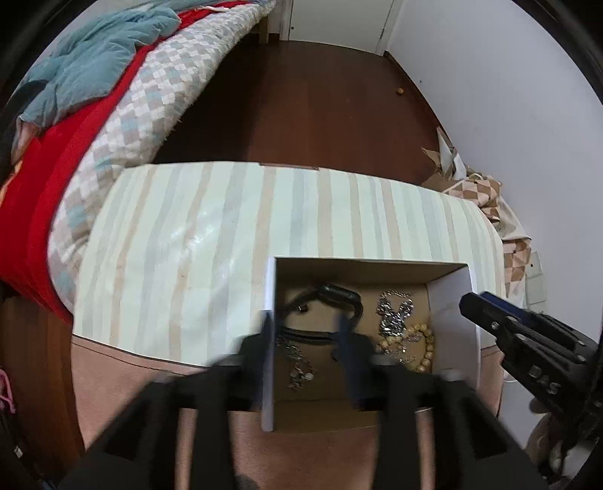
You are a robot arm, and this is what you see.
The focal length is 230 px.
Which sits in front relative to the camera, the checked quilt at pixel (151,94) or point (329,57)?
That would be the checked quilt at pixel (151,94).
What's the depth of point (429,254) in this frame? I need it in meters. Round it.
0.25 m.
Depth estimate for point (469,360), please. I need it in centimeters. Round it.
Maybe 15 cm.
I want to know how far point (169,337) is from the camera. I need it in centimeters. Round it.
The depth is 19 cm.
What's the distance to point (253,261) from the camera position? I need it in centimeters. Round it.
The camera is 22 cm from point (253,261).
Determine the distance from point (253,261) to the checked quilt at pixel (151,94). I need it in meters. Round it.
Somewhere around 0.40 m.
